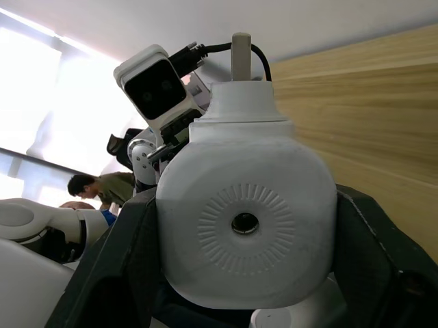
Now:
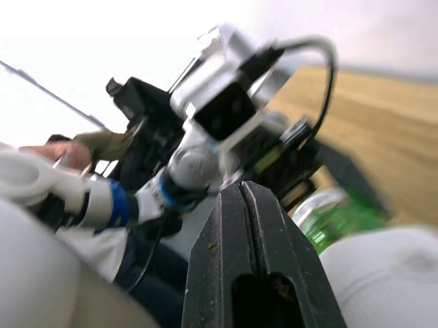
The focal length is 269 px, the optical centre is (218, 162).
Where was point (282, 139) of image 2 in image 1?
moved
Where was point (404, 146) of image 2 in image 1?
[372, 99]
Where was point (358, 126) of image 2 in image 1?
[328, 98]
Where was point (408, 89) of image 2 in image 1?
[361, 50]
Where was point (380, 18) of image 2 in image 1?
out of view
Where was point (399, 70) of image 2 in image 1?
[346, 36]
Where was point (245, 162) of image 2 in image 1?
moved
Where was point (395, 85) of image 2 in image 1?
[349, 50]
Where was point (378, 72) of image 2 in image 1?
[331, 46]
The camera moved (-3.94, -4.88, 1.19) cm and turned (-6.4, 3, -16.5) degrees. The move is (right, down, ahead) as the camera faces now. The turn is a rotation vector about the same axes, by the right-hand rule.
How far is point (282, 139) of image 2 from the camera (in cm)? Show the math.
Same point in image 1: it moved, so can't triangulate
Depth by eye ≈ 18.9 cm
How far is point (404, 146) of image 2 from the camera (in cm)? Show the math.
Same point in image 1: (372, 99)
Lens distortion: small
Corrected for the turn = (372, 99) rotated by (6.4, -3, 16.5) degrees = (373, 114)
Shift in y = 114 - 146 = -32 px
Pixels from centre = 114 - 162 = -48 px
Depth = (focal length · move down - pixels from centre · move ahead) / shift = (269 · (-4.88) - (-48) · 1.19) / (-32) = (-1312.72 - (-57.12)) / (-32) = -1255.6 / (-32) = 39.2 cm
